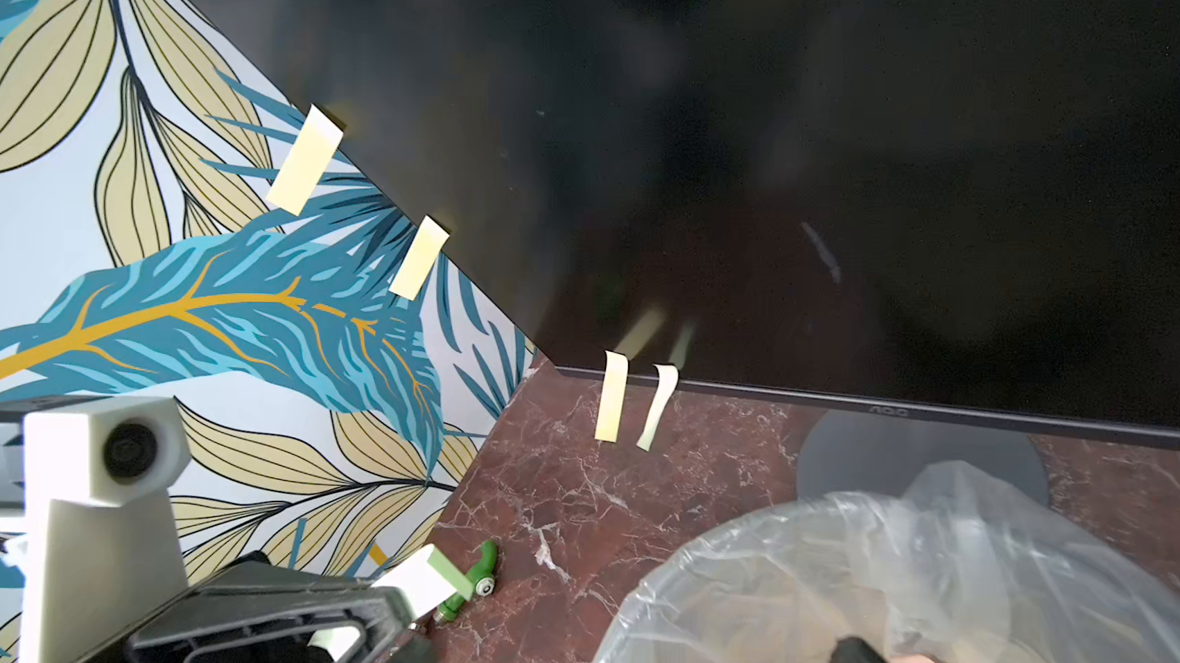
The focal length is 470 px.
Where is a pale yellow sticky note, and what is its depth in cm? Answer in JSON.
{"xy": [315, 145], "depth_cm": 29.4}
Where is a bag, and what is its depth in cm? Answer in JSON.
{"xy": [953, 572], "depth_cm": 17.3}
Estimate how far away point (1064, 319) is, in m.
0.200
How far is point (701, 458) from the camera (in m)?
0.560
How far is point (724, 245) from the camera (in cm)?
24.3
